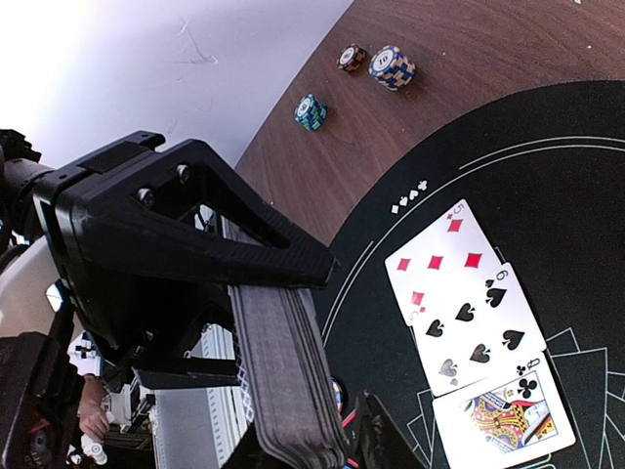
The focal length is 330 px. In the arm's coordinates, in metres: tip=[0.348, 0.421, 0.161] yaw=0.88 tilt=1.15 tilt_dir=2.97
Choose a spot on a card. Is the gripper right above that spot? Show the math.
Card: at (506, 420)
Where the gripper would land: (489, 388)
Offset right in the image ≈ 0.009 m
Offset up in the image ≈ -0.024 m
Image right, in the arm's axes = (cos(yaw), sin(yaw)) = (cos(0.88), sin(0.88)) = (0.637, 0.771)
Image up, in the arm's axes = (-sin(yaw), cos(yaw)) = (-0.771, 0.637)
Move = offset right * image right + offset up * image up = 0.009 * (0.637, 0.771) + (-0.024) * (-0.771, 0.637) = (0.024, -0.008) m
Goal = tip + move = (0.348, 0.421) + (0.024, -0.008) = (0.372, 0.413) m
Length of the move = sqrt(0.024^2 + (-0.008)^2) = 0.025 m
Lined up (within 0.02 m)? 0.025 >= 0.02, so no
